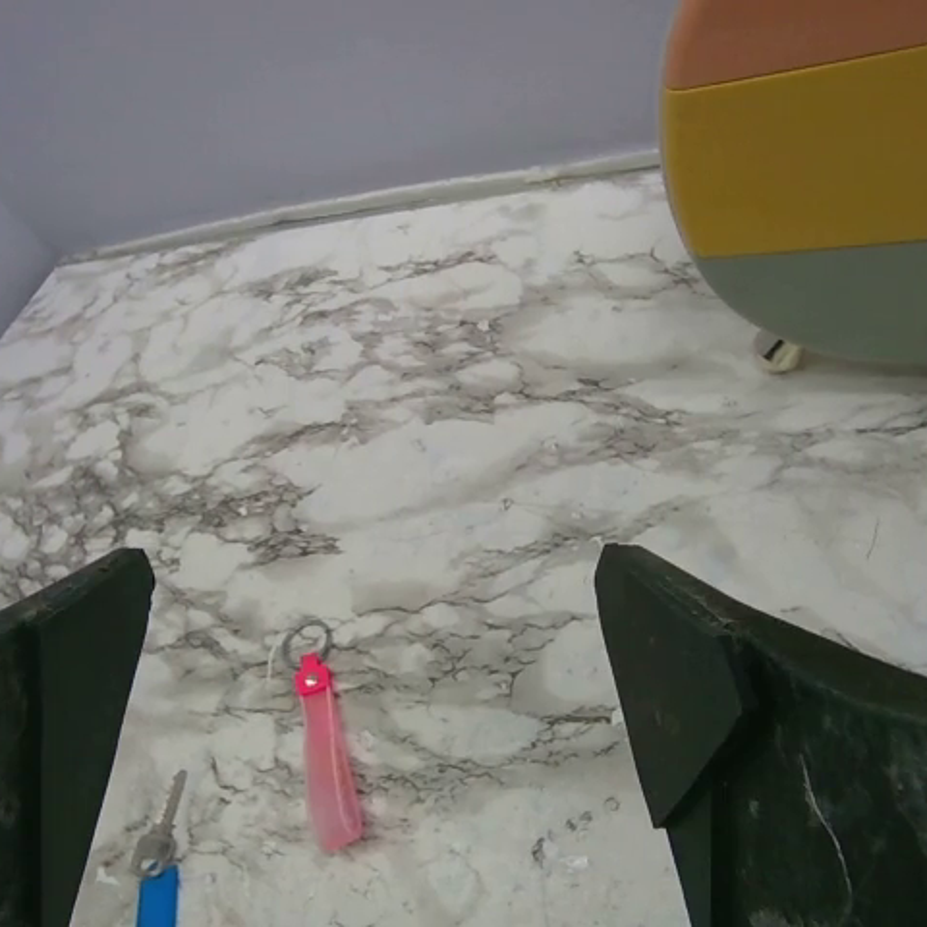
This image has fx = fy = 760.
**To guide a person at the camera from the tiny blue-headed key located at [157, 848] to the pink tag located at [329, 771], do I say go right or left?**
Right.

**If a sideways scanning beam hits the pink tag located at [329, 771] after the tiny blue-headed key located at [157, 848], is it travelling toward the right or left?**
Right.

